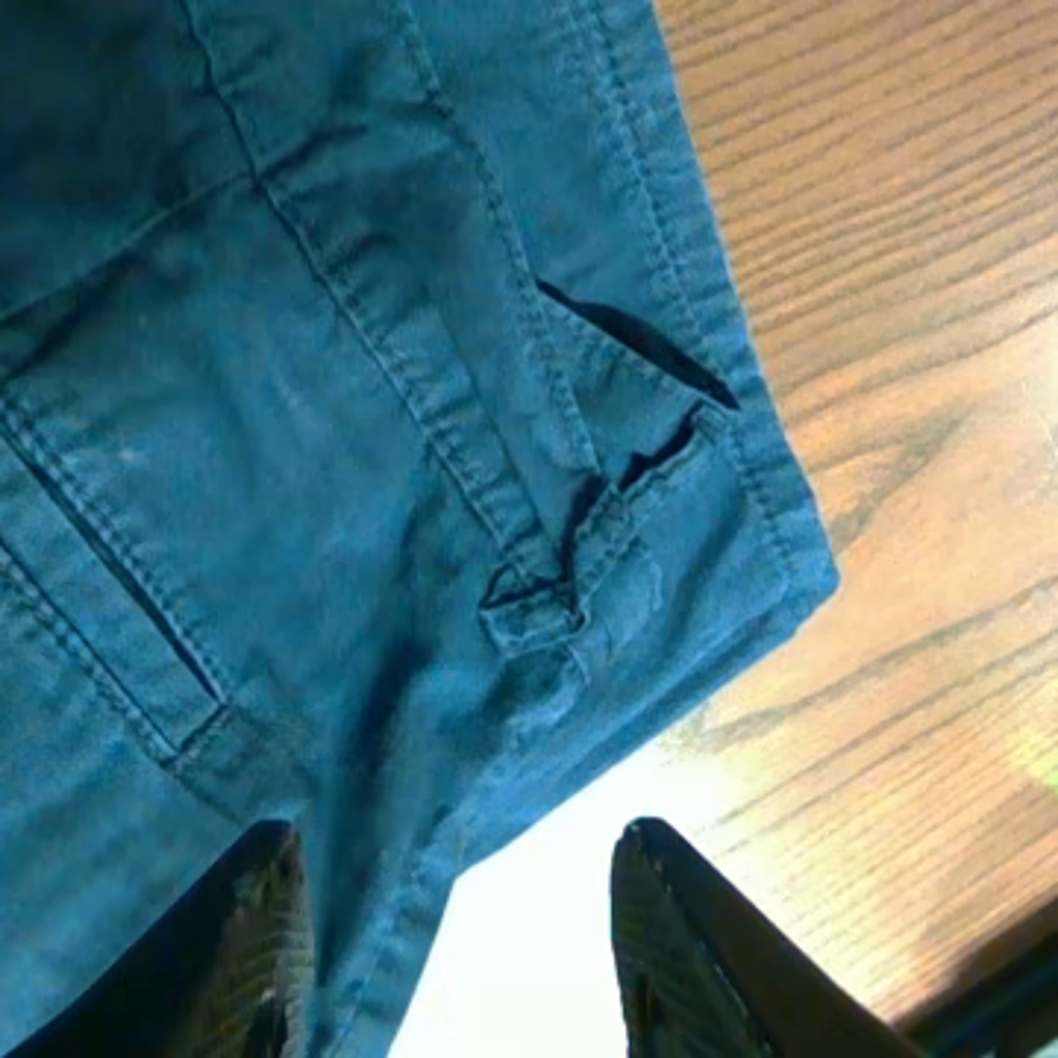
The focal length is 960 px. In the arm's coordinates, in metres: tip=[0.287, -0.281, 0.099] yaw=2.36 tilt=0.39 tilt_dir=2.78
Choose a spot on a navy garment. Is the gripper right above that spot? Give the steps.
Navy garment: at (157, 474)
Spot straight below the gripper: (266, 543)
Gap right in the picture ≈ -0.020 m
Gap up in the picture ≈ 0.016 m
Picture right, in the arm's axes = (cos(yaw), sin(yaw)) = (cos(2.36), sin(2.36)) = (-0.710, 0.704)
Picture up, in the arm's axes = (-sin(yaw), cos(yaw)) = (-0.704, -0.710)
Move = gap right * picture right + gap up * picture up = -0.020 * (-0.710, 0.704) + 0.016 * (-0.704, -0.710) = (0.003, -0.025) m
Goal = tip + move = (0.287, -0.281) + (0.003, -0.025) = (0.290, -0.306) m
Length of the move = sqrt(0.003^2 + (-0.025)^2) = 0.025 m
Lined up (within 0.02 m)? 0.025 >= 0.02, so no
